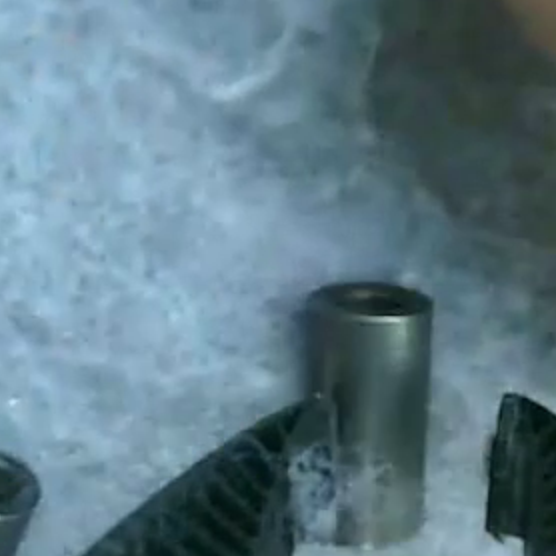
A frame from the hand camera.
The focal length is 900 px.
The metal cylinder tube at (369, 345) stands 2.5 centimetres high.
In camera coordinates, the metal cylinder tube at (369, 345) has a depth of 11.8 centimetres.
